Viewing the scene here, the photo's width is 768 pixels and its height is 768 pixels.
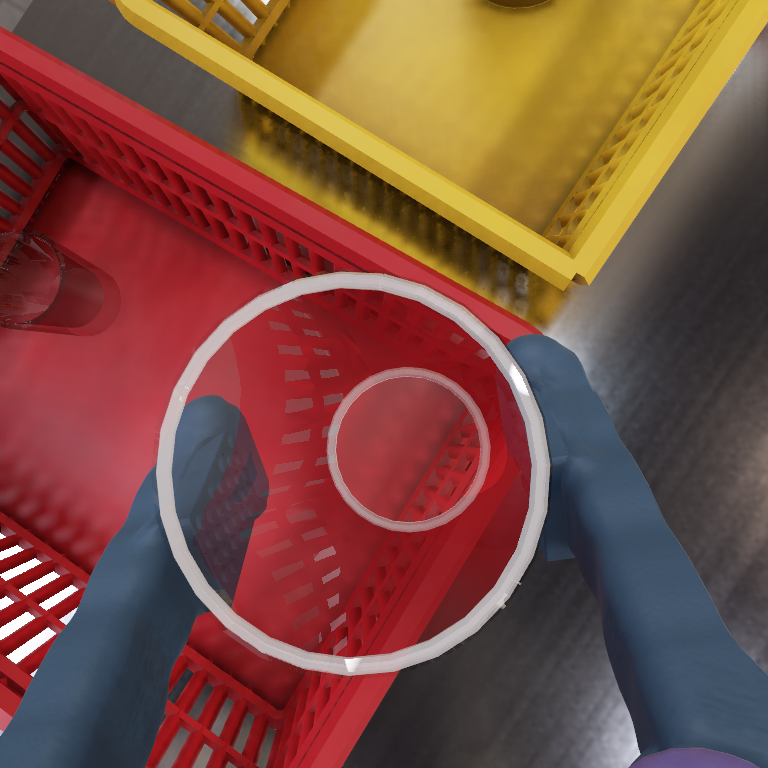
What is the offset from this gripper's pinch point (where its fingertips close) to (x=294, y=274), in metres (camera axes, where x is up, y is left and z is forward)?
(0.066, 0.044, 0.178)

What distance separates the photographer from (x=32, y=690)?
0.257 ft

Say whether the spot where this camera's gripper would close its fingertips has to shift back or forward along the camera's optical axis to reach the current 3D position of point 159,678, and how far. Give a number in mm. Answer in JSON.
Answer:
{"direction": "back", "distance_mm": 44}

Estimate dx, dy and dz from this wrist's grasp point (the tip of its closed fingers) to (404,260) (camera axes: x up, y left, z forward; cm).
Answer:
(5.9, -1.0, 10.6)

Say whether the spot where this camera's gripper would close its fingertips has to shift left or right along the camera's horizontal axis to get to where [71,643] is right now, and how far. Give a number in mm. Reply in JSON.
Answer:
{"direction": "left", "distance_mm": 42}

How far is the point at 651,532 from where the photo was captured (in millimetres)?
80

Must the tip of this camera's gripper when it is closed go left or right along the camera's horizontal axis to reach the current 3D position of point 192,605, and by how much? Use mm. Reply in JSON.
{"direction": "left", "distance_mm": 32}

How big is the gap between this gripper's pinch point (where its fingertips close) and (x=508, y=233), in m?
0.133

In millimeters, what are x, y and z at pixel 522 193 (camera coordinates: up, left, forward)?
(102, -74, 324)

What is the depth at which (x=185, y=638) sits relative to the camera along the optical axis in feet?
0.333

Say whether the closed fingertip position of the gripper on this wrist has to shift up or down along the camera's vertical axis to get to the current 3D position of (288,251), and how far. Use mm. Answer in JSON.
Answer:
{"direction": "up", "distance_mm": 72}

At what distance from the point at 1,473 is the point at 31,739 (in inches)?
13.06

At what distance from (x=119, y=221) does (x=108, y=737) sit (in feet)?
1.086

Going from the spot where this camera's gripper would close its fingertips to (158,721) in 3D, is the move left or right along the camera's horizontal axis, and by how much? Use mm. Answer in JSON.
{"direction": "left", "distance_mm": 31}

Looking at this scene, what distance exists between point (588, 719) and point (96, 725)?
0.974ft

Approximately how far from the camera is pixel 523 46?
12.99 inches

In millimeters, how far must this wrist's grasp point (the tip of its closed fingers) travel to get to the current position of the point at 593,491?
57

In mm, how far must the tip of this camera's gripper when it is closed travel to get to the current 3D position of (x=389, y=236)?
221

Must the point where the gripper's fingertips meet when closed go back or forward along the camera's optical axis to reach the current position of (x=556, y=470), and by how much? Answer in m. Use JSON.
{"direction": "back", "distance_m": 0.040}

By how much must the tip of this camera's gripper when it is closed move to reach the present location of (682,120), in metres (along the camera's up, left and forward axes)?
(0.110, -0.116, 0.097)
